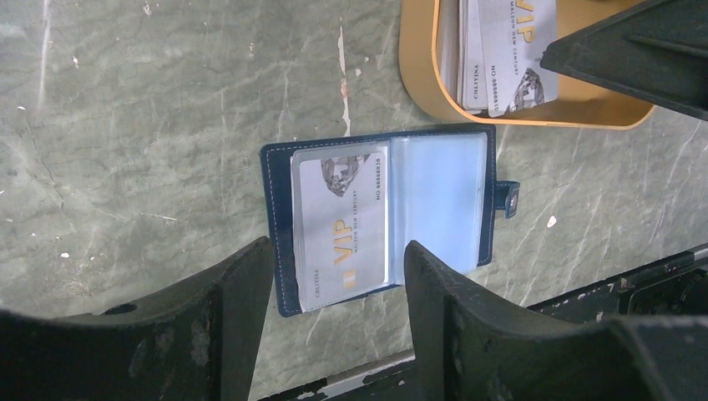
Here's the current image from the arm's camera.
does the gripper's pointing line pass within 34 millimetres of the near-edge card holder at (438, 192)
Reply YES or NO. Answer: NO.
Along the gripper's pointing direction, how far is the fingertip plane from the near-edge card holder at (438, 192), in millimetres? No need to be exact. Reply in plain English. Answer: In the pointing direction, the distance still to close between the jaws and the near-edge card holder at (438, 192) is 69 millimetres.
